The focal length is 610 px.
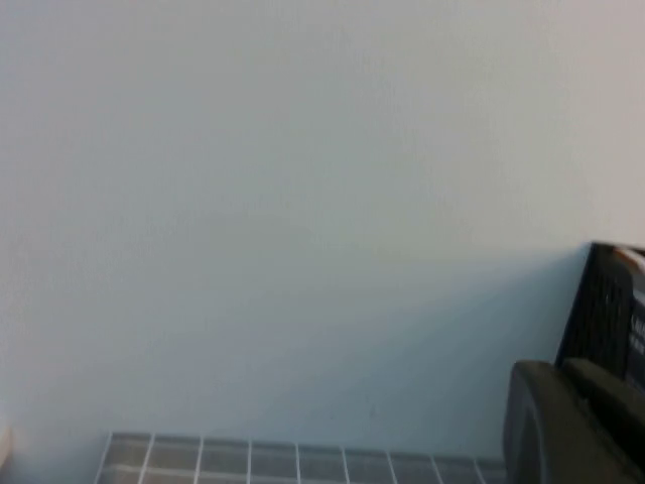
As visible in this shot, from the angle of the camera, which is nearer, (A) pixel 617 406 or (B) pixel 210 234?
(A) pixel 617 406

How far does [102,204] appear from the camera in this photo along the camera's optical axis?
0.538 meters

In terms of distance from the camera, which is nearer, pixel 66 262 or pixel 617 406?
pixel 617 406

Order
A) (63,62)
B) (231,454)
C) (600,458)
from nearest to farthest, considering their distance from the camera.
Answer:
(600,458) < (63,62) < (231,454)

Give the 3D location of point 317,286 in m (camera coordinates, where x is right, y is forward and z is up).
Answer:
(-0.001, 0.588, -0.036)

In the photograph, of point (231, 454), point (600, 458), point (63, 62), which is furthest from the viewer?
point (231, 454)

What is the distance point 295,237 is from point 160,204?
0.125 meters

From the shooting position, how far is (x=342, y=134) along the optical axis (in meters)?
0.543

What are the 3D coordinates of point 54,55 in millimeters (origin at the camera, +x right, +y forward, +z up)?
(-214, 498, 158)

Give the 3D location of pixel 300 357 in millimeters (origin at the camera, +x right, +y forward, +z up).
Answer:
(-18, 612, -108)

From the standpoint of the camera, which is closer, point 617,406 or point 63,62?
point 617,406

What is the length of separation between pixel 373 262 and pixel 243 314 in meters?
0.135

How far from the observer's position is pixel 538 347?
0.642 m

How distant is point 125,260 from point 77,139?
11.3 cm

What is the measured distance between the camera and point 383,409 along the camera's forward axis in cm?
64.5

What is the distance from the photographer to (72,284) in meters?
0.558

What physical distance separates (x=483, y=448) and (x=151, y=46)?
1.742 ft

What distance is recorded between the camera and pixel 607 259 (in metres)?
0.563

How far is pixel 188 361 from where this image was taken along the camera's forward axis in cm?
59.7

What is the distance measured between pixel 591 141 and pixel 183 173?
0.377 meters

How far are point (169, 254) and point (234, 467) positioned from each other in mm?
218

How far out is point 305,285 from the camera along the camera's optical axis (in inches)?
23.07

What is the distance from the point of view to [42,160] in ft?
1.710
